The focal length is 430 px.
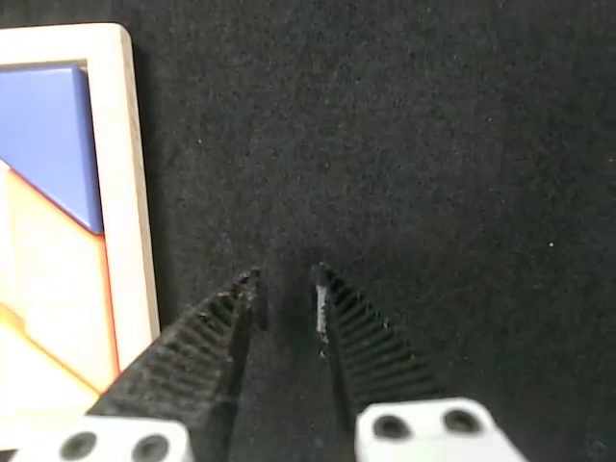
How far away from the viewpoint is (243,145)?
5.46 inches

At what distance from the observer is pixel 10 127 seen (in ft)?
0.437

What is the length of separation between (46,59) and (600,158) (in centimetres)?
17.9

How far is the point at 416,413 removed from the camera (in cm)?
7.9

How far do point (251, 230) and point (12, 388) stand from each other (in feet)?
0.293

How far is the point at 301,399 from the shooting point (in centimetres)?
14.2

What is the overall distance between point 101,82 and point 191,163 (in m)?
0.036

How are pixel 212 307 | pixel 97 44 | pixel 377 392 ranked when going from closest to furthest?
pixel 377 392
pixel 212 307
pixel 97 44

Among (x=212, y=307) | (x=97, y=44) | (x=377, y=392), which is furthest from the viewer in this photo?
(x=97, y=44)

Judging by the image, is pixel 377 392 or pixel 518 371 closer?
pixel 377 392

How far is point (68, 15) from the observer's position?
135mm

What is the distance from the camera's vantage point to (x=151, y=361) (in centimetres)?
9.3

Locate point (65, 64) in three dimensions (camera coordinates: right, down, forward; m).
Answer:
(-0.078, -0.051, 0.134)

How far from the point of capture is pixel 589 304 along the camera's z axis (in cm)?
14.6

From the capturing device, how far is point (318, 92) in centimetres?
13.9

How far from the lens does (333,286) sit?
0.399ft

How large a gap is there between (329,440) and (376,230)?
71mm

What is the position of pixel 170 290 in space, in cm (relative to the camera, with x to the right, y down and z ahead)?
(-4.8, 1.9, 13.9)

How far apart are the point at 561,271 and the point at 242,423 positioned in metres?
0.116

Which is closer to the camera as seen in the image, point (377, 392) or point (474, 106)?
point (377, 392)

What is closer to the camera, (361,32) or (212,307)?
(212,307)

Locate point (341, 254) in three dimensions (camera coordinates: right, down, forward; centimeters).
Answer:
(0.7, 0.8, 14.1)

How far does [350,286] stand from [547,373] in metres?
0.079
